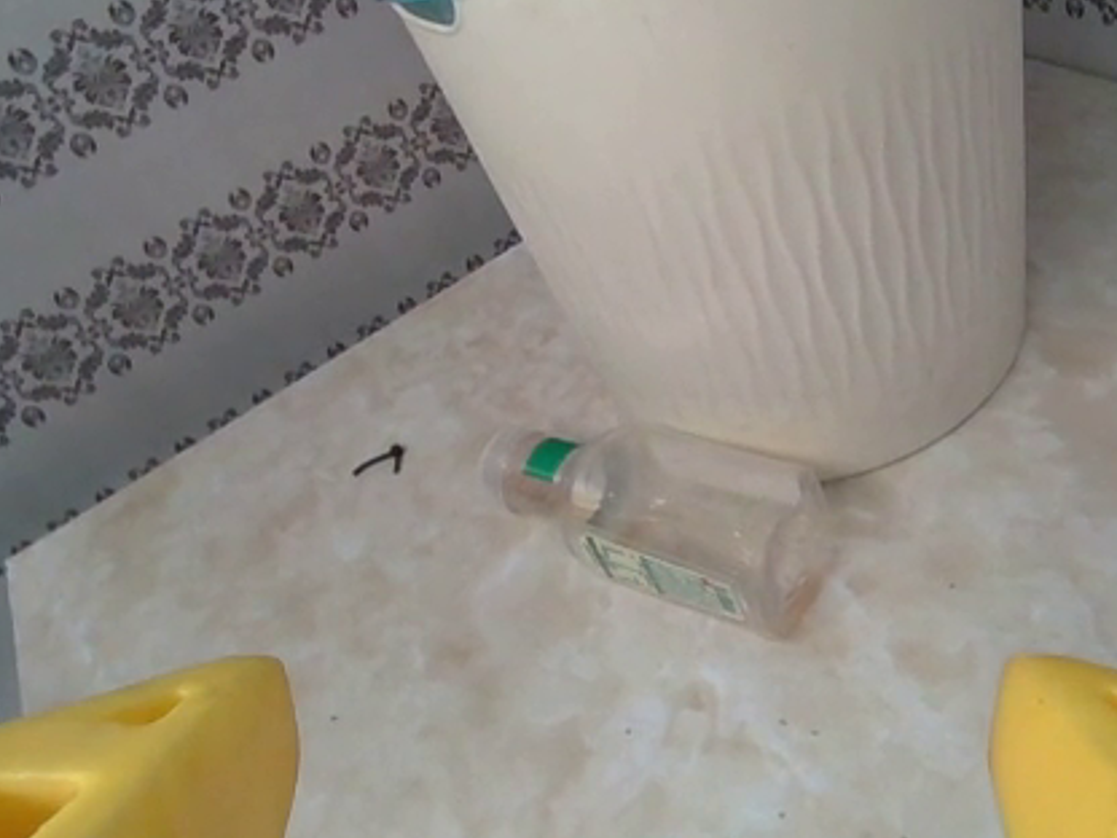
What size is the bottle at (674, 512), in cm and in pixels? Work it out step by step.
Real size ≈ 16.4 cm
Endpoints: (487, 450), (828, 564)
Size in pixels = sqrt((828 - 487)^2 + (564 - 450)^2) = 360 px
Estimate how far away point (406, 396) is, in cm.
62.9
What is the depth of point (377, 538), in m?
0.541
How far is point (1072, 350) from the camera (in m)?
0.495
